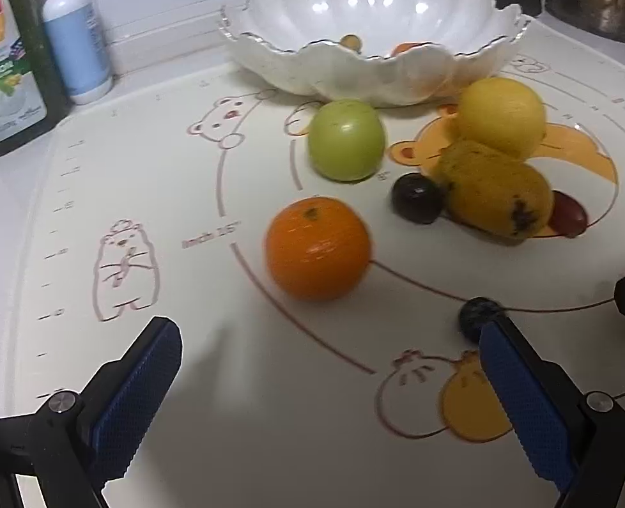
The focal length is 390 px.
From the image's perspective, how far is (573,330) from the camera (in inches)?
5.97

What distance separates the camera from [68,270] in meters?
0.205

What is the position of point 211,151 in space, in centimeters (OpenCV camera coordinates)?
(-7.4, -7.3, 27.2)

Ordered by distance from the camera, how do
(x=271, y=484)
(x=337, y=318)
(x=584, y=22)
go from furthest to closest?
(x=584, y=22), (x=337, y=318), (x=271, y=484)

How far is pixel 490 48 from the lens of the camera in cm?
21.4

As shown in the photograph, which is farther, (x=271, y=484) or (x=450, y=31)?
(x=450, y=31)

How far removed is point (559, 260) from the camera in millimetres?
179

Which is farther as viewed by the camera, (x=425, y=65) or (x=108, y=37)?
(x=108, y=37)

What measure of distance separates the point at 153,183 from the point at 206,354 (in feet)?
0.465

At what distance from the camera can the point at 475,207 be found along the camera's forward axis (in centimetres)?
18.0

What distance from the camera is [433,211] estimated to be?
196mm

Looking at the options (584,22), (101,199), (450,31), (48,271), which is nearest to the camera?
(48,271)

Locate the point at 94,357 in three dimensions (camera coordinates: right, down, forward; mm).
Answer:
(-106, 53, 166)

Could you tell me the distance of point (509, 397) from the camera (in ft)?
0.293

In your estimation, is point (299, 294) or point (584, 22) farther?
point (584, 22)

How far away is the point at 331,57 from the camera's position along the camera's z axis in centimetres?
22.2

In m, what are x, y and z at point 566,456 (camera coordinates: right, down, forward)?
(0.049, 0.042, 0.058)

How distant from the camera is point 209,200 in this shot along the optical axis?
0.773ft

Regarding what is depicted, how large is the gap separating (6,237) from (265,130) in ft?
0.728

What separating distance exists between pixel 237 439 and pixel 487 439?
3.75 inches

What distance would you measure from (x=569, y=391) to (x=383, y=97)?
238 mm

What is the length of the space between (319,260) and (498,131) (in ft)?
0.465

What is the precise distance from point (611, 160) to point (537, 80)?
5.47 inches
